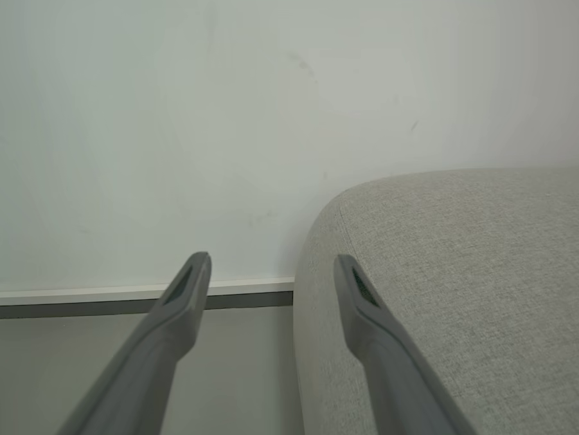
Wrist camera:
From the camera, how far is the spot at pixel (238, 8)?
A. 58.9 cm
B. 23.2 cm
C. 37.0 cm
C
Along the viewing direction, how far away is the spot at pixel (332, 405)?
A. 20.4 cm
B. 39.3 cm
A
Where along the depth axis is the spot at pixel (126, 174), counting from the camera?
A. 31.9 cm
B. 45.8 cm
B
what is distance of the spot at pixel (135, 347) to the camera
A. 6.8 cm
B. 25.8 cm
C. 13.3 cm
A
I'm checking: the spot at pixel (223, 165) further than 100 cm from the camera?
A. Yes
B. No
B
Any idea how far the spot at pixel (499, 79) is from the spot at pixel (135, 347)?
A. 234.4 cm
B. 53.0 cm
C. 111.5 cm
B
